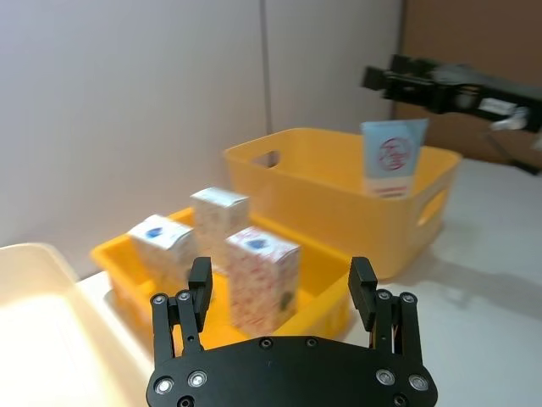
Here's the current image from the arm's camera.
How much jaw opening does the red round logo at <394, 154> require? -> 3.7 cm
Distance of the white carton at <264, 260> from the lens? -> 28.3 cm
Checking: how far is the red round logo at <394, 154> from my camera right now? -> 39.0 cm
